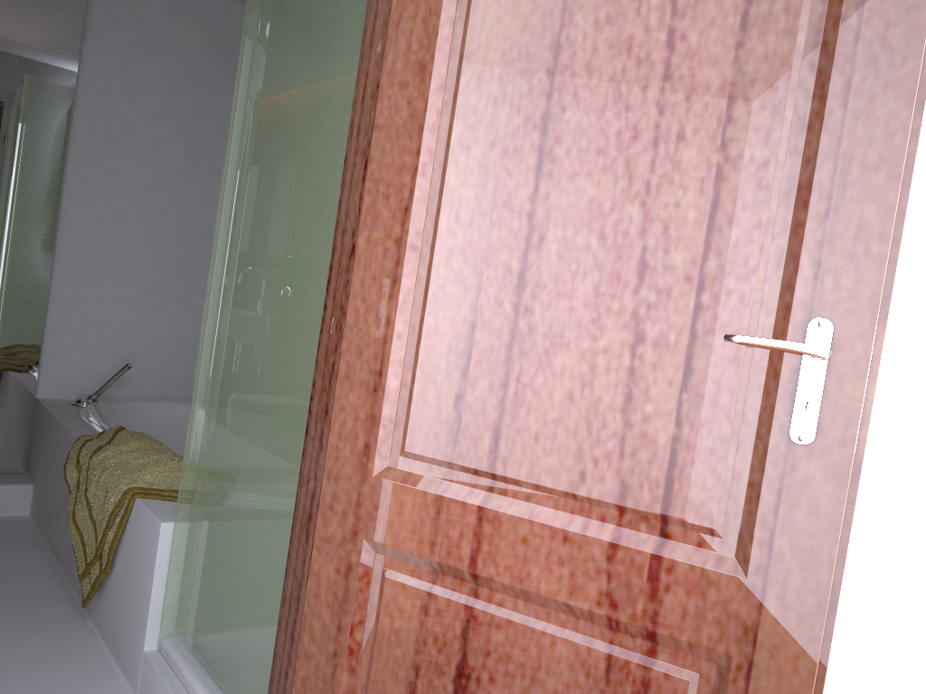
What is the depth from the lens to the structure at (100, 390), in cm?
337.8
